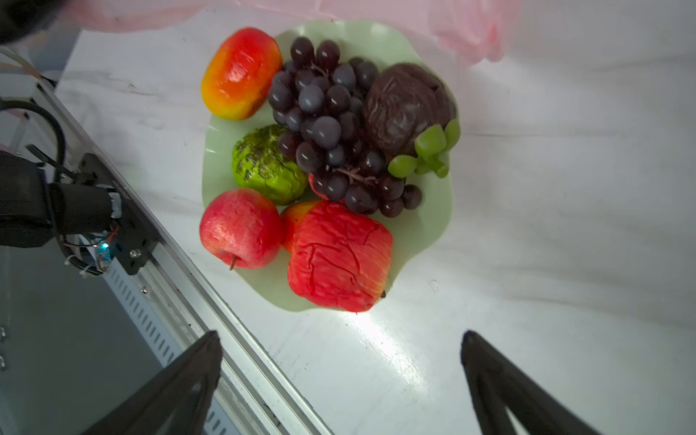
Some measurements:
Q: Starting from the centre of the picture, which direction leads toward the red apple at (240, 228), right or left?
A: left
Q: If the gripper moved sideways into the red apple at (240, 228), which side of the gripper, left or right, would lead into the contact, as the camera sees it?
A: left
